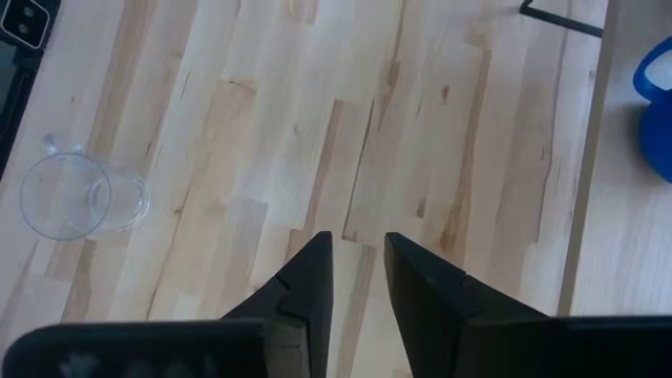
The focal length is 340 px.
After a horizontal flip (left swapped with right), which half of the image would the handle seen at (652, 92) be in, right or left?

Left

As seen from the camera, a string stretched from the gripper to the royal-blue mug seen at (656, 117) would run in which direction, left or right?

Right

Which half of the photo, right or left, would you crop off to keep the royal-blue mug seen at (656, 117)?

Left

